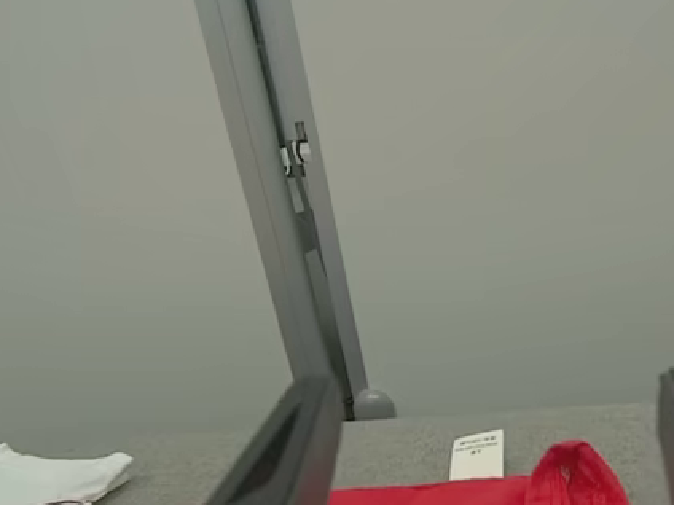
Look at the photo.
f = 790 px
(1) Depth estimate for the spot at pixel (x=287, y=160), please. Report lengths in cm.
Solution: I'd estimate 71.4 centimetres.
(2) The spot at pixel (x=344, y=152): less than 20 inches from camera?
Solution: No
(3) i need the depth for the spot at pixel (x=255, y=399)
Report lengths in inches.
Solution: Roughly 30.7 inches.
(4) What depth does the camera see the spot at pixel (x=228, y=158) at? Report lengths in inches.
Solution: About 27.9 inches.
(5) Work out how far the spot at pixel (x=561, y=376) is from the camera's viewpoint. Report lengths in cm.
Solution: 69.9 centimetres, roughly.
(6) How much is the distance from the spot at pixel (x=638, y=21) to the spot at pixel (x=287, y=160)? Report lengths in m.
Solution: That's roughly 0.313 metres.
